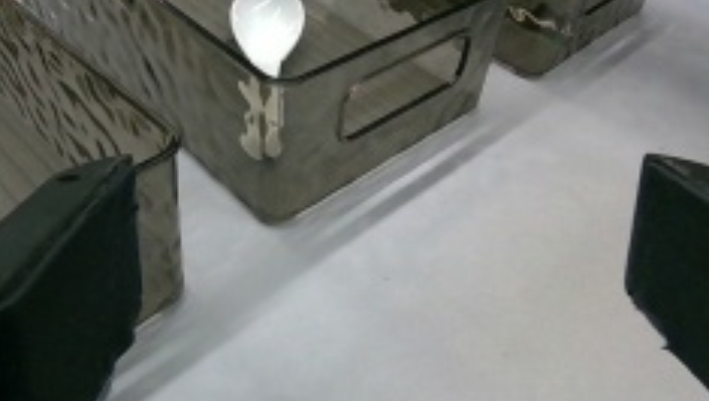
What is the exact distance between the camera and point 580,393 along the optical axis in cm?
24.1

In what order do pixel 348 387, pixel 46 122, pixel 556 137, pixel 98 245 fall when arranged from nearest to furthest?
pixel 98 245 < pixel 348 387 < pixel 46 122 < pixel 556 137

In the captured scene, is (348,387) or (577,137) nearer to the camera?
(348,387)

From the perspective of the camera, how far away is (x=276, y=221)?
0.279 meters

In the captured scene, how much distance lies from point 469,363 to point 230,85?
0.136 meters

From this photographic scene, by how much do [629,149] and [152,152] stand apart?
0.821 feet

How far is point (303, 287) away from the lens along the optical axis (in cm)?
26.1

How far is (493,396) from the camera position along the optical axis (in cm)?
23.7

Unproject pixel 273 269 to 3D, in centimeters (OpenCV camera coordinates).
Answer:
(-3.3, 2.7, 26.6)

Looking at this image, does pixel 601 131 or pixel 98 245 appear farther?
pixel 601 131

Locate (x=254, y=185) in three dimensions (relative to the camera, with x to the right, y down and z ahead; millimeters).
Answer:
(-42, -7, 272)

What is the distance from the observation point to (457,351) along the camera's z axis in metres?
0.248

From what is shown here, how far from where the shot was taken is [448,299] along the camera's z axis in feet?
0.867

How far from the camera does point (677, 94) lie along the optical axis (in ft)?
1.286

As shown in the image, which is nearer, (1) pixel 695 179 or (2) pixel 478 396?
(1) pixel 695 179

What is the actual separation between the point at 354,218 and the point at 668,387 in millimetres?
136

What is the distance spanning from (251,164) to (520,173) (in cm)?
13.7

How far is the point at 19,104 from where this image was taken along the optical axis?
301mm

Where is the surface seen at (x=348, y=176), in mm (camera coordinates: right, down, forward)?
(-3, -12, 298)

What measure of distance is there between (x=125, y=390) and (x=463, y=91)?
20.9cm

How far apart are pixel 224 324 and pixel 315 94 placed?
0.091 meters

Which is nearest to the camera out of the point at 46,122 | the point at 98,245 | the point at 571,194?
the point at 98,245

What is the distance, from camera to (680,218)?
0.086 meters
